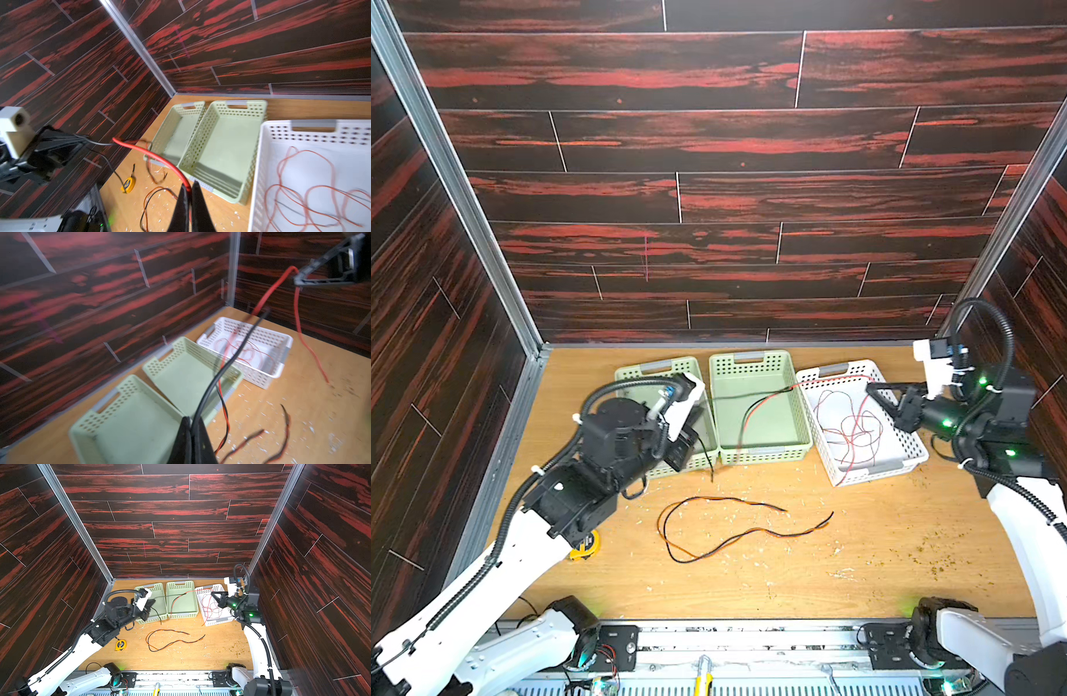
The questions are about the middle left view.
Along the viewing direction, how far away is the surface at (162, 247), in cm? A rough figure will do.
46
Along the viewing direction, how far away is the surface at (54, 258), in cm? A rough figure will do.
32
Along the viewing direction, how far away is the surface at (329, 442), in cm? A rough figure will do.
33
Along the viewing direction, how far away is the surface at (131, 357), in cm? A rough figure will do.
59
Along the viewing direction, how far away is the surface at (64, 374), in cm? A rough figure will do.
45
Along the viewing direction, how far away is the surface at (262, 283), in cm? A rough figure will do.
67
